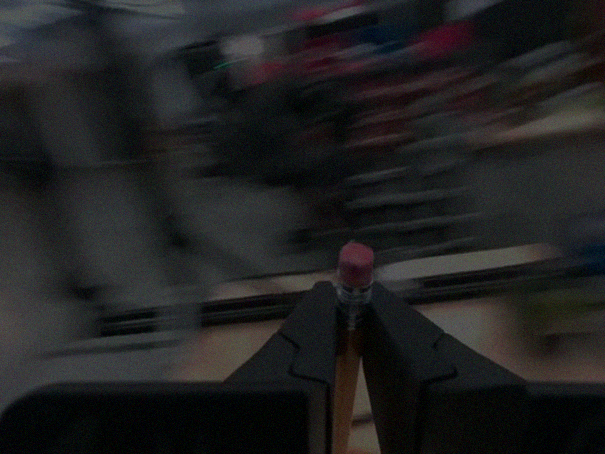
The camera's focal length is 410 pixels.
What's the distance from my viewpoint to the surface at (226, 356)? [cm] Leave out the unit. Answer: 77.6
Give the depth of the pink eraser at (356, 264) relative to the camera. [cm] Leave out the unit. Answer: 8.9
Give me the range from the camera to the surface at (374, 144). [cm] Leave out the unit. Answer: 228.8
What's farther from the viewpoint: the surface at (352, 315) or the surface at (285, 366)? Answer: surface at (352, 315)
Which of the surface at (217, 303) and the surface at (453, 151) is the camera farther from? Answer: surface at (453, 151)
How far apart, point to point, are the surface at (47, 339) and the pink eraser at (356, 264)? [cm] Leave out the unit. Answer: 297.0
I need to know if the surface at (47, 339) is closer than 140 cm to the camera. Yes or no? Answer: no
